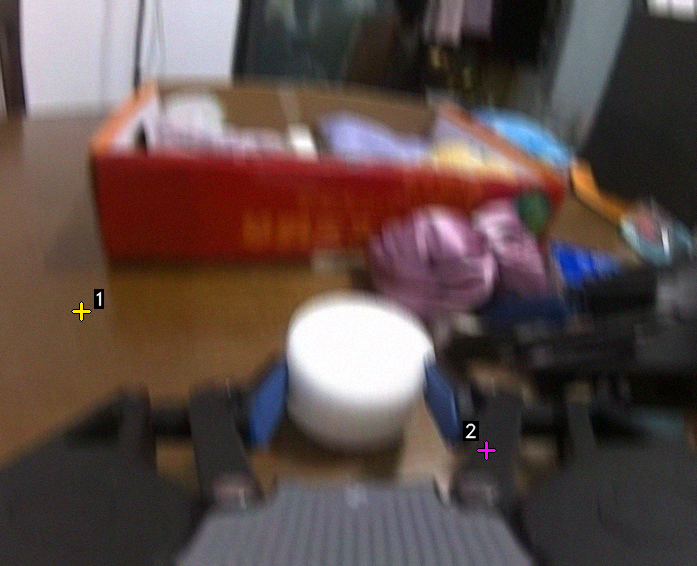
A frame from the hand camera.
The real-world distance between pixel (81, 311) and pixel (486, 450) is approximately 204 millimeters.
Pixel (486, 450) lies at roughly 73 millimeters from the camera.
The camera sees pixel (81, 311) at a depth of 190 millimeters.
